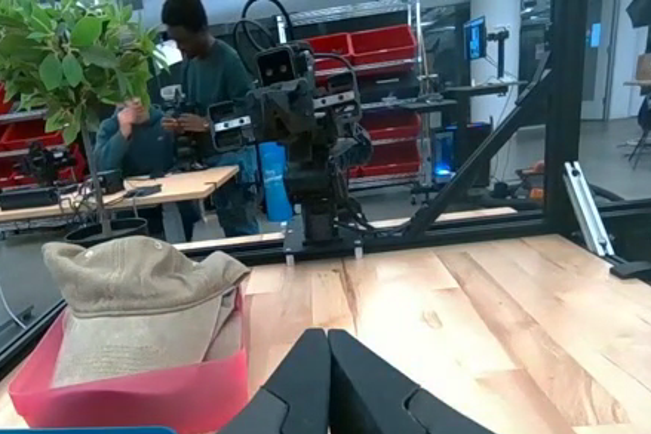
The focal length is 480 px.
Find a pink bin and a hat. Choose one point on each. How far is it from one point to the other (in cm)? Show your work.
Pink bin: pixel (186, 399), depth ≈ 38.3 cm
Hat: pixel (150, 298), depth ≈ 43.1 cm
Gap across the image ≈ 8.8 cm
Depth gap = 43.1 - 38.3 = 4.8 cm
Distance = sqrt(gap across the image^2 + depth gap^2) = sqrt(8.8^2 + 4.8^2) = 10.0 cm
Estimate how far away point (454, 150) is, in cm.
453.5
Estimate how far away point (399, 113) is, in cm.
490.6
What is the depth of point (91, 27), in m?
0.60
